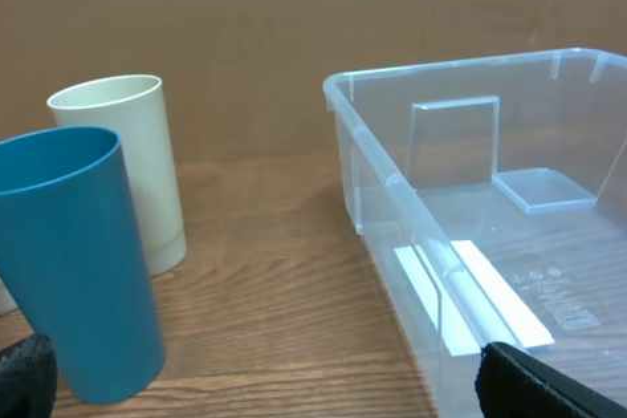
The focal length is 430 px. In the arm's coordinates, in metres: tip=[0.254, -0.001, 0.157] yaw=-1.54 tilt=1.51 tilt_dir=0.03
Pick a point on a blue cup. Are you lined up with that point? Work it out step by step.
Blue cup: pixel (37, 190)
Where the gripper would land if it went straight down: below the image
Error right in the image ≈ -0.110 m
Error up in the image ≈ 0.110 m
Image right, in the arm's axes = (cos(yaw), sin(yaw)) = (cos(-1.54), sin(-1.54)) = (0.031, -1.000)
Image up, in the arm's axes = (-sin(yaw), cos(yaw)) = (1.000, 0.031)
Move = error right * image right + error up * image up = -0.110 * (0.031, -1.000) + 0.110 * (1.000, 0.031) = (0.107, 0.113) m
Goal = tip + move = (0.254, -0.001) + (0.107, 0.113) = (0.361, 0.112) m
Length of the move = sqrt(0.107^2 + 0.113^2) = 0.156 m
Lined up (within 0.02 m)? 0.156 >= 0.02, so no
